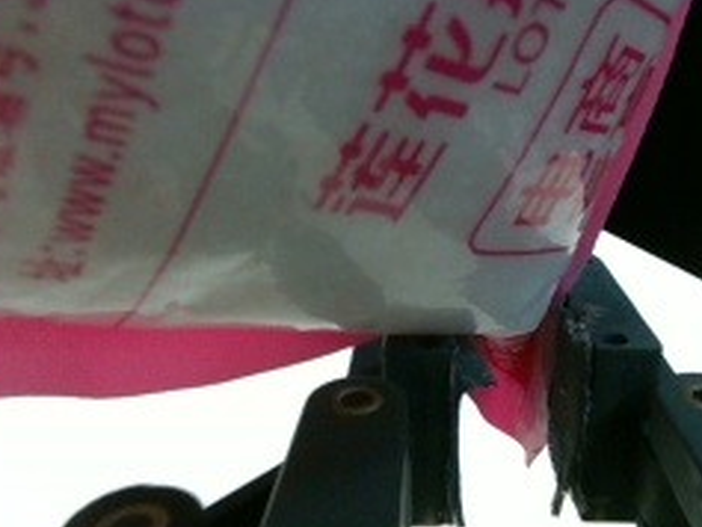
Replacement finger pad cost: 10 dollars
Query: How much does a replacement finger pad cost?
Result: A replacement finger pad costs 10 dollars.
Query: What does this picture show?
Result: A close-up of a white and pink package with pink Chinese lettering, with dark gripper jaws at its lower corner against a bright white background.
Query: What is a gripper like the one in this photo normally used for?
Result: Grasping and holding objects
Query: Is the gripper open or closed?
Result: The gripper is partly open, with a gap between its jaws.
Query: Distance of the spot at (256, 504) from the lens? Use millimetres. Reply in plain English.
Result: Roughly 67 millimeters from the viewpoint.
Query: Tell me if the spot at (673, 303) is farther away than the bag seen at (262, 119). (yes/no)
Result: Yes
